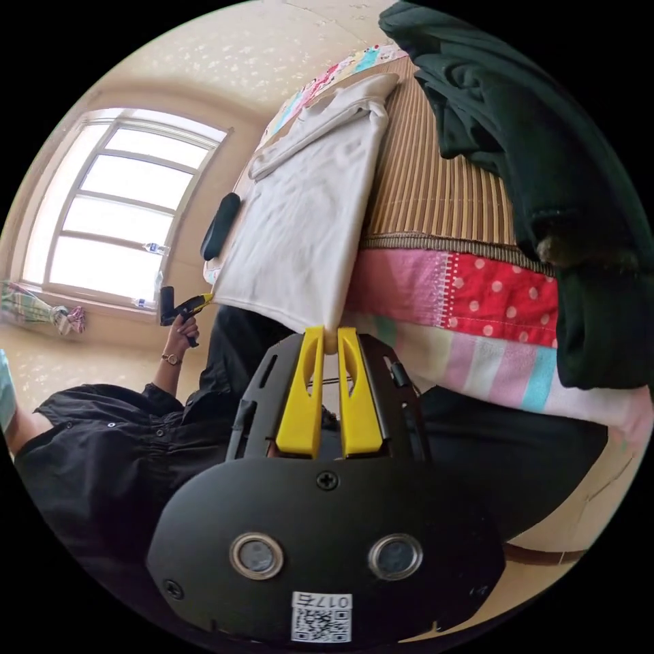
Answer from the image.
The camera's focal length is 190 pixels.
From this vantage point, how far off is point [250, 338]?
60.5 centimetres
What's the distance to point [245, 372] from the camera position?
52.6 centimetres
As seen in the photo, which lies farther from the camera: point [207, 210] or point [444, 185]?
Point [207, 210]
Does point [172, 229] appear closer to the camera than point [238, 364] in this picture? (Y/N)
N
